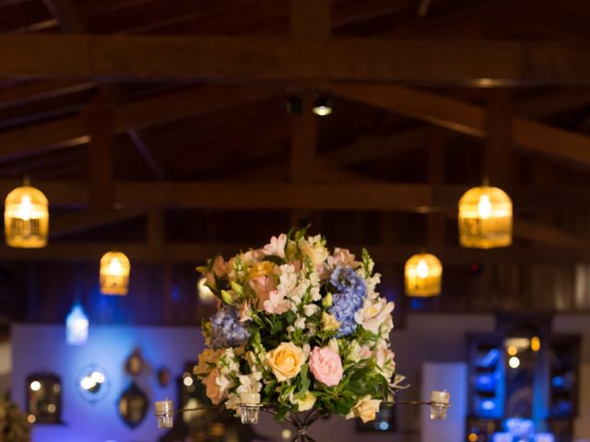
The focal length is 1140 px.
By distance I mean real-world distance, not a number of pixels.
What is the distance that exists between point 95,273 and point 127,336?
971 mm

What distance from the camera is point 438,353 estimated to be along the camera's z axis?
15.3m

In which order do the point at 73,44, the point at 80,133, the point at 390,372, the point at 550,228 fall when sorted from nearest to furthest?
1. the point at 390,372
2. the point at 73,44
3. the point at 80,133
4. the point at 550,228

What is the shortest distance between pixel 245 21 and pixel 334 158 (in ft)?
18.2

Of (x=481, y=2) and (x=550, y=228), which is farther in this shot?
(x=550, y=228)

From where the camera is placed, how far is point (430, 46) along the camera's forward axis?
273 inches

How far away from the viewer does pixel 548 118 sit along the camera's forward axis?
47.7 feet

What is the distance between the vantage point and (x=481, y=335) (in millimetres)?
14992

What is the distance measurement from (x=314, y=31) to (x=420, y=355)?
9.02 metres

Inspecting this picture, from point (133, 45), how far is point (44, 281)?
9225 millimetres

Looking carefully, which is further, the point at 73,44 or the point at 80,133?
the point at 80,133

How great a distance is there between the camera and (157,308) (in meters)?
15.4

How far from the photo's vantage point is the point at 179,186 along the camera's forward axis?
11047 millimetres

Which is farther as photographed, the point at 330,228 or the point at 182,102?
the point at 330,228

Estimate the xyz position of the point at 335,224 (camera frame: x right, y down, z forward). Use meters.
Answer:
(0.55, 0.04, 15.70)

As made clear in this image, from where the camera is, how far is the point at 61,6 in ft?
23.9

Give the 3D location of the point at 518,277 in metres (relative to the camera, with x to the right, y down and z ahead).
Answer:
(3.08, 0.78, 15.66)

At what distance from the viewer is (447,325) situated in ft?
50.2

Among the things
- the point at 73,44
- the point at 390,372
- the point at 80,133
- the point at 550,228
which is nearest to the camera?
the point at 390,372

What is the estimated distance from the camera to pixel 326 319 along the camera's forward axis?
2.72m

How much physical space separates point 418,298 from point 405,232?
92cm

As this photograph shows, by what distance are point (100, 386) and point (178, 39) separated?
923cm

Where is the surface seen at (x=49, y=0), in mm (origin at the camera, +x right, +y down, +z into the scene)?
(-1535, -1379, 7113)
